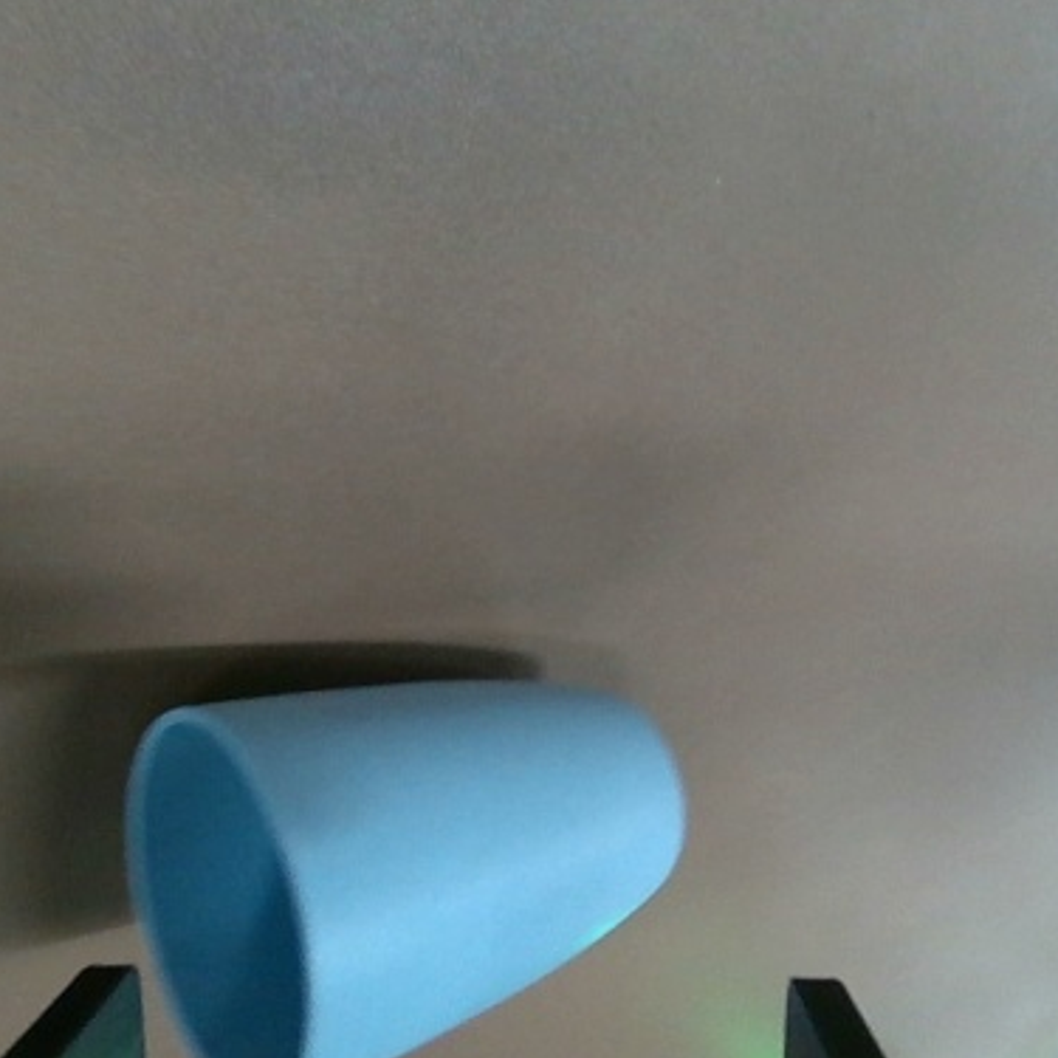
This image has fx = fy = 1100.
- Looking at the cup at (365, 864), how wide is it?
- A grasp on the cup at (365, 864) requires a jaw opening of about 64 mm.
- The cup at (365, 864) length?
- At its longest, the cup at (365, 864) measures roughly 108 mm.
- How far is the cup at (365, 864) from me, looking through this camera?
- The cup at (365, 864) sits 170 mm from the camera.
